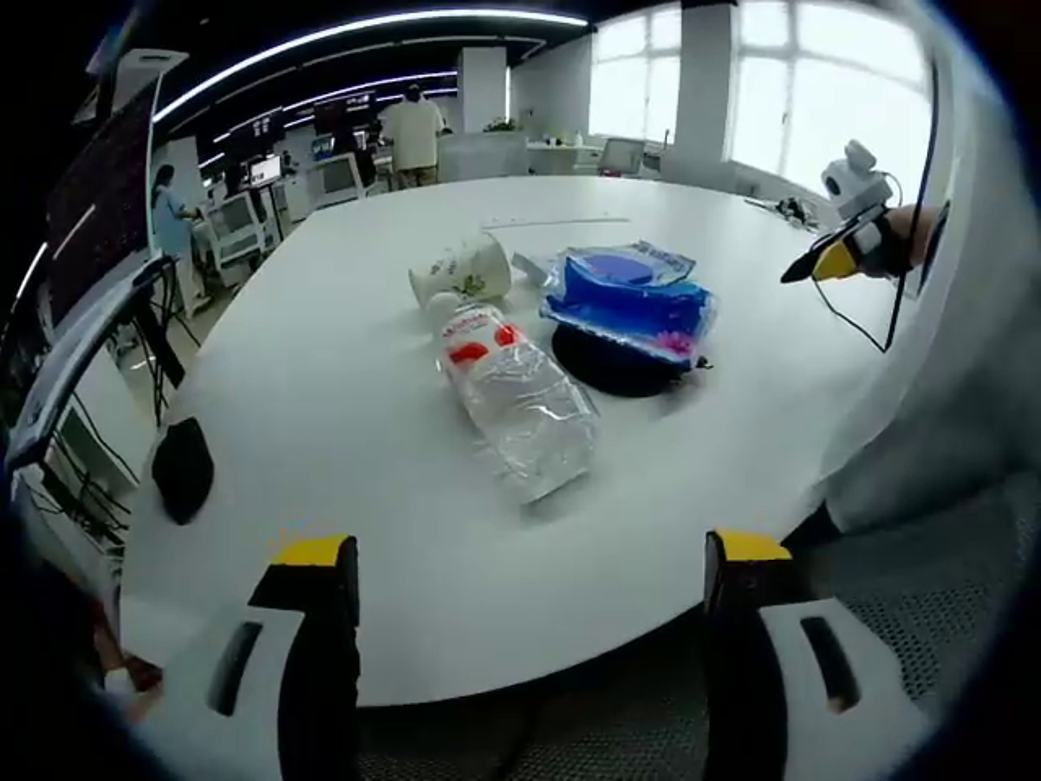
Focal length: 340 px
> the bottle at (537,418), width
I'd put it at 5.6 centimeters.
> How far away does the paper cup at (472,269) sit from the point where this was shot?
28.9 centimeters, roughly.
